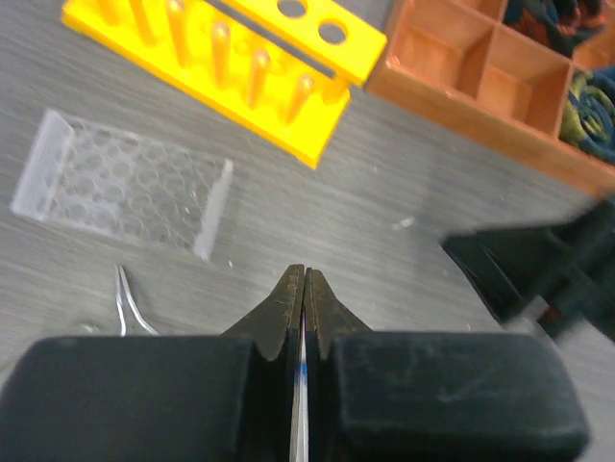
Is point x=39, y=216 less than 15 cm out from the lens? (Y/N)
N
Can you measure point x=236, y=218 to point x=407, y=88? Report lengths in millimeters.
187 mm
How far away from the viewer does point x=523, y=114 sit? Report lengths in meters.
0.385 m
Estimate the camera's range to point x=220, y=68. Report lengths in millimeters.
279 mm
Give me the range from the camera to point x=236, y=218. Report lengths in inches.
12.3 in
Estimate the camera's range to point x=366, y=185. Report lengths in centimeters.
34.2 cm
